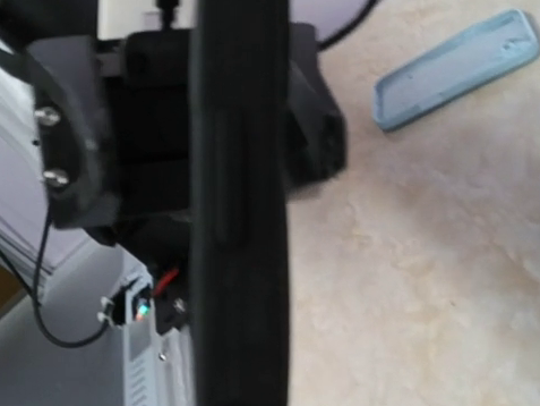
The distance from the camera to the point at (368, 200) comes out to 0.449 m.
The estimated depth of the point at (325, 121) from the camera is 0.154 m.
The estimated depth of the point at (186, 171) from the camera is 0.208 m.
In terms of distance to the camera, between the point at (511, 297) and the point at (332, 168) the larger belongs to the point at (511, 297).
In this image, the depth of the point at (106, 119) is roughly 0.142 m.
